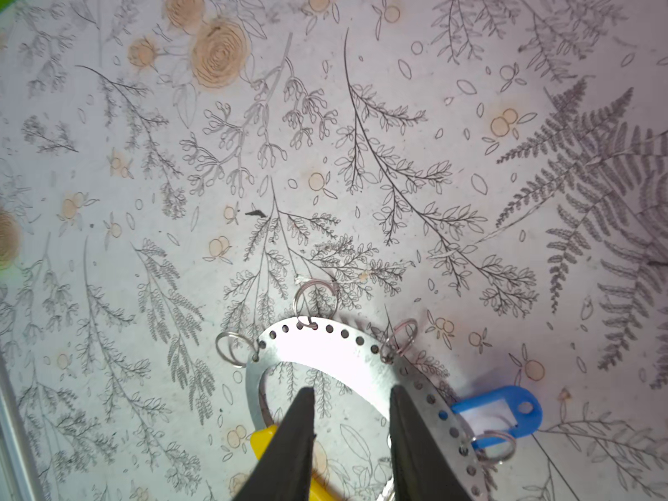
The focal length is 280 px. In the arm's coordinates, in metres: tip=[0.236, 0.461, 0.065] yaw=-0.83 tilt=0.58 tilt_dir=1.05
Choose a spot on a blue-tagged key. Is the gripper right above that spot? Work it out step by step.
Blue-tagged key: pixel (501, 412)
Going straight down, the gripper lands at: (368, 359)
Error right in the image: about 0.060 m
Error up in the image: about -0.017 m
Image right, in the arm's axes = (cos(yaw), sin(yaw)) = (cos(-0.83), sin(-0.83)) = (0.675, -0.738)
Image up, in the arm's axes = (-sin(yaw), cos(yaw)) = (0.738, 0.675)
Move = error right * image right + error up * image up = 0.060 * (0.675, -0.738) + (-0.017) * (0.738, 0.675) = (0.028, -0.056) m
Goal = tip + move = (0.236, 0.461) + (0.028, -0.056) = (0.264, 0.405) m
Distance to move = sqrt(0.028^2 + (-0.056)^2) = 0.063 m
Lined up (within 0.02 m)? 0.063 >= 0.02, so no
